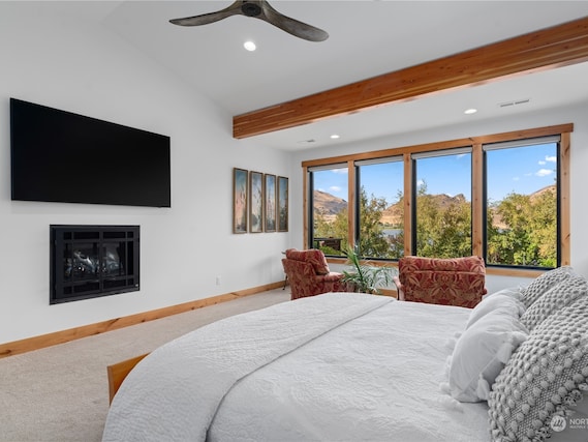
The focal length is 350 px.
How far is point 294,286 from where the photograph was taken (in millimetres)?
4492

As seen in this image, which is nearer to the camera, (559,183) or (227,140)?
(559,183)

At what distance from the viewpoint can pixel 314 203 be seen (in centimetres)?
692

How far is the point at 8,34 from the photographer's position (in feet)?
10.8

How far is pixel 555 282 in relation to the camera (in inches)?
65.1

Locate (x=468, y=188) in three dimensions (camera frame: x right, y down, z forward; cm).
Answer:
(261, -48, 518)

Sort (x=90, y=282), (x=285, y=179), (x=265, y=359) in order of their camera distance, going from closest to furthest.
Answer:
(x=265, y=359), (x=90, y=282), (x=285, y=179)

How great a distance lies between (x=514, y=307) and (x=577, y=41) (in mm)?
2633

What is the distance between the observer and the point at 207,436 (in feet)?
3.77

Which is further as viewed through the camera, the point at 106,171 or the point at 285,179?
the point at 285,179

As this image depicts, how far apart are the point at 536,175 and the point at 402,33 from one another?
288cm

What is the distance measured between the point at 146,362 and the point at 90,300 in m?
2.89

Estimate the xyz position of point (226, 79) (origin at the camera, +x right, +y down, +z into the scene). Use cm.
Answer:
(-89, -187, 460)

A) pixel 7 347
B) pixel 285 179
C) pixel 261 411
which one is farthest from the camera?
pixel 285 179

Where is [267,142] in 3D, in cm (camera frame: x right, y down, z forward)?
(-47, -138, 615)

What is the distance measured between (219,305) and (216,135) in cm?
257

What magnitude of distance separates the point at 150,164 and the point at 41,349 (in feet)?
7.50

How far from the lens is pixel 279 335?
1.61 meters

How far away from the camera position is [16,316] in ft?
10.8

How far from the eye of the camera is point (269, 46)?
384 cm

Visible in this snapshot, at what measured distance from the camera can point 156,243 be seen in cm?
449

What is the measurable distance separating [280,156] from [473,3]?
4322 mm

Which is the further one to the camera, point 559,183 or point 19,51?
point 559,183
